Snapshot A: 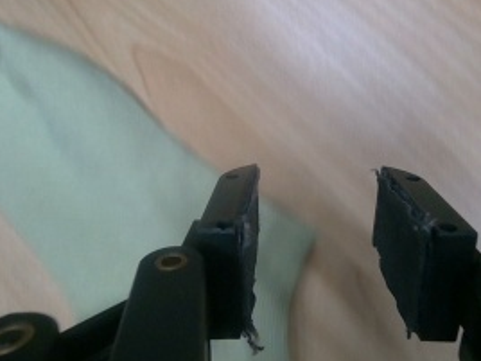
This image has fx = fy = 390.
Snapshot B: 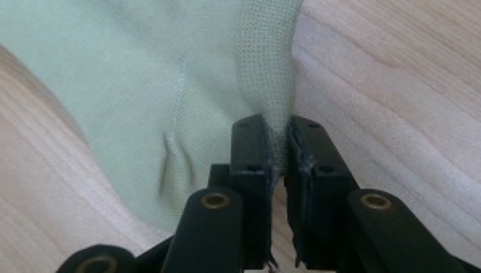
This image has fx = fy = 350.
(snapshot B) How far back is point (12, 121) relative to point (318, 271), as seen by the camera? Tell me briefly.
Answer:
Point (12, 121) sits 2.3 cm further back.
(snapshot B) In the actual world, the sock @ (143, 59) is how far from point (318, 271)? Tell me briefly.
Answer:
It comes to 10.1 cm.
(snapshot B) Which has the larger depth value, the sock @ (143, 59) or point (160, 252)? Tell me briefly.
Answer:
I think the sock @ (143, 59).
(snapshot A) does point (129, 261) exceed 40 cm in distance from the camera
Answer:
no
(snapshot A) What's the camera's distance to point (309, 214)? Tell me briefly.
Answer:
It's about 14.5 cm away.
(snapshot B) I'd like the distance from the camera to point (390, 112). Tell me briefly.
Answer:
Close to 13.4 cm.
